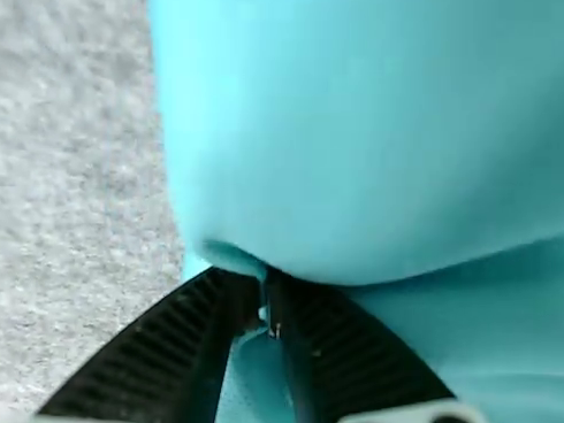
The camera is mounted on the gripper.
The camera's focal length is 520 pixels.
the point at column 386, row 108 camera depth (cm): 9
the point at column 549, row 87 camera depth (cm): 9
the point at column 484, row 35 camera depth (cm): 8
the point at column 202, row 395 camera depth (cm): 10
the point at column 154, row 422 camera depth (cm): 8
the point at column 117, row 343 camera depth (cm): 10
